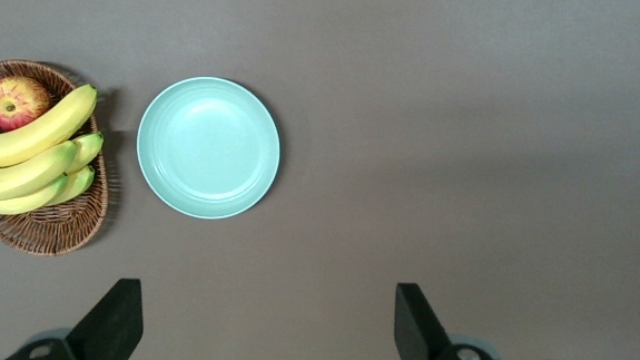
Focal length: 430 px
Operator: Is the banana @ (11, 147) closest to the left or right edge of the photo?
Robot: Left
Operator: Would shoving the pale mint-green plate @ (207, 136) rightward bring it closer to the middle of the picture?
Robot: Yes
